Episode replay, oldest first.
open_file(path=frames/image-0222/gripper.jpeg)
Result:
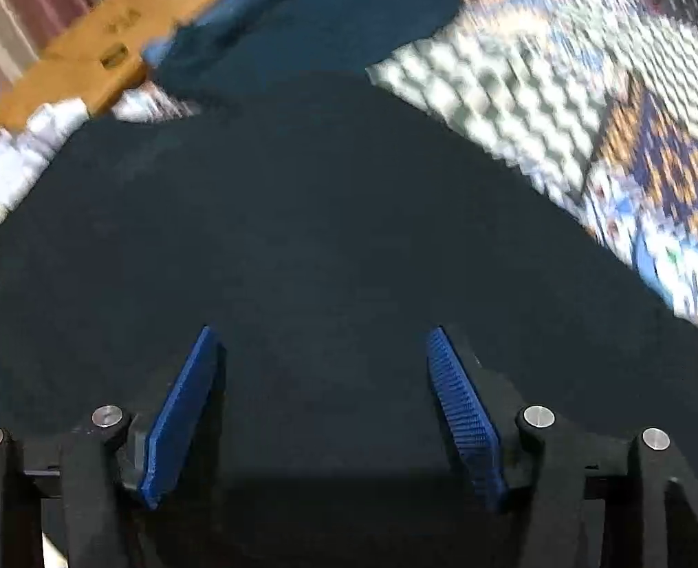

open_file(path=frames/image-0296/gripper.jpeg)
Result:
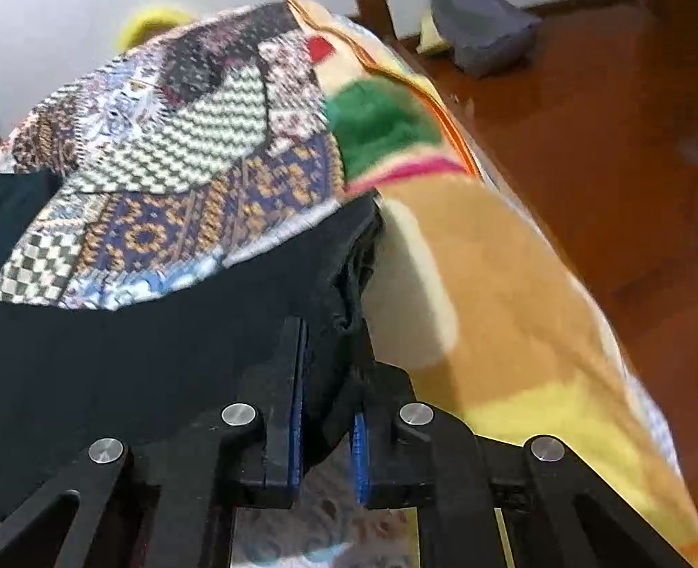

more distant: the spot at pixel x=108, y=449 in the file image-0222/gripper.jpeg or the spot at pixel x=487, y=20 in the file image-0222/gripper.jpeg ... spot at pixel x=487, y=20 in the file image-0222/gripper.jpeg
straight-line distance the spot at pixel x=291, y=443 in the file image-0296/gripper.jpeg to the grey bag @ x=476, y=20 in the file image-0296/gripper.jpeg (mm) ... 1468
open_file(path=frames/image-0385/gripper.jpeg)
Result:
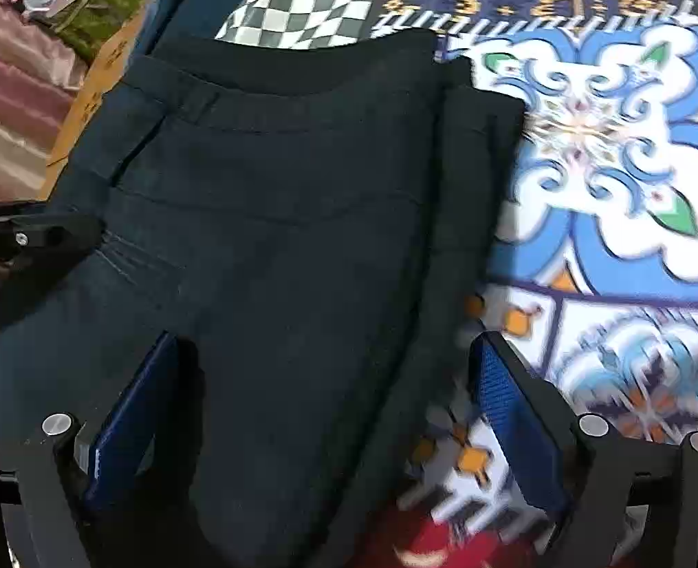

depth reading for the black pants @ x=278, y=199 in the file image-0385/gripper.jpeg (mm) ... 136
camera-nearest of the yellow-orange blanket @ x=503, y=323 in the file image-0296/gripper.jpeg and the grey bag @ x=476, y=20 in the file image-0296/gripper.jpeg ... yellow-orange blanket
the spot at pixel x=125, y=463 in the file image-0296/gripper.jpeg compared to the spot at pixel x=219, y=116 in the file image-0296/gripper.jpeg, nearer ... spot at pixel x=125, y=463 in the file image-0296/gripper.jpeg
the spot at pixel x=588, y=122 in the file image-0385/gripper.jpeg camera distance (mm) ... 133
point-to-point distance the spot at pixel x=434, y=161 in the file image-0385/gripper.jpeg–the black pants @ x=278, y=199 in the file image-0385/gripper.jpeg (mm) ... 51
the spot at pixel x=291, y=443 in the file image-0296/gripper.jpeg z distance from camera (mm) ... 75
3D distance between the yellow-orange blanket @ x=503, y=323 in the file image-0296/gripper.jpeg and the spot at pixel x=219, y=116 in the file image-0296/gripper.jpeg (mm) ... 473
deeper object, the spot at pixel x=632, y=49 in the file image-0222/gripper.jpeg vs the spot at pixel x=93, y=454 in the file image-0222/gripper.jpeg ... spot at pixel x=632, y=49 in the file image-0222/gripper.jpeg
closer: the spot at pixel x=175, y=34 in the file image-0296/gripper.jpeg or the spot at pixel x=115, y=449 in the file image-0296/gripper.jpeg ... spot at pixel x=115, y=449 in the file image-0296/gripper.jpeg
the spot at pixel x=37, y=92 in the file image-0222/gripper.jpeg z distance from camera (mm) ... 489
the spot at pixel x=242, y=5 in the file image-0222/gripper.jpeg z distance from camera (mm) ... 363
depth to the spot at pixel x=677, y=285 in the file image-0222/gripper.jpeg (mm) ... 180
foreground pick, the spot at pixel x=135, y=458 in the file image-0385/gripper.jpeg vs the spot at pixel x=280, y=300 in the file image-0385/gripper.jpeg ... spot at pixel x=135, y=458 in the file image-0385/gripper.jpeg
